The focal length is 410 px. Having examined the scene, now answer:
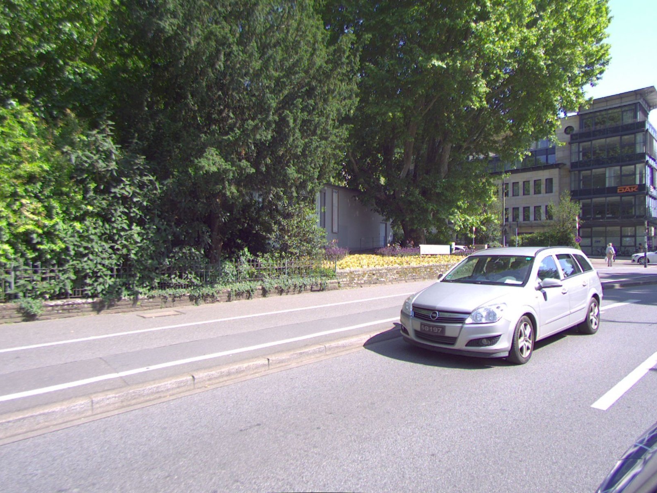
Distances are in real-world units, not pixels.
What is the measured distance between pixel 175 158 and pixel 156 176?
711 mm

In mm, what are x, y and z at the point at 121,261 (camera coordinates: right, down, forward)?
(-4483, 315, 8740)

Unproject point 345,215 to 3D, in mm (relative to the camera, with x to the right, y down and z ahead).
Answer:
(1333, -2332, 31700)

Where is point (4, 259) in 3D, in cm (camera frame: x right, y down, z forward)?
(-572, 22, 706)

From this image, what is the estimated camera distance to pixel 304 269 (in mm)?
12322

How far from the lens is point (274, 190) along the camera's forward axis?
11964 millimetres

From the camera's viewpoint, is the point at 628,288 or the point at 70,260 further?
the point at 628,288

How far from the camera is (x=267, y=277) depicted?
10861 millimetres

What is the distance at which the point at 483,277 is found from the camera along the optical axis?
7.30 m

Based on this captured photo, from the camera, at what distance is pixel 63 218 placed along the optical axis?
7.68 m

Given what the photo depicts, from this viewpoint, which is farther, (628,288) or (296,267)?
(628,288)

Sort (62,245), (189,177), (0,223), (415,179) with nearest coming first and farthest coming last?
(0,223) < (62,245) < (189,177) < (415,179)

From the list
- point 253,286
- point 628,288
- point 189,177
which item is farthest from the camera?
point 628,288

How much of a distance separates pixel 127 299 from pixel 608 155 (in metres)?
54.4

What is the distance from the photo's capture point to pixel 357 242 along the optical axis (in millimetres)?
33055

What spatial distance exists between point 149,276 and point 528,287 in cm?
734

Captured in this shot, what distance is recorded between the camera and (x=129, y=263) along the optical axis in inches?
338

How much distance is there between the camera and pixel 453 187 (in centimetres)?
3124

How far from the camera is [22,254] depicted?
739 centimetres

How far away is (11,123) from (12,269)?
282 centimetres

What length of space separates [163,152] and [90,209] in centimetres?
241

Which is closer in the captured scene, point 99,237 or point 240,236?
point 99,237

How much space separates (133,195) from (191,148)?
65.5 inches
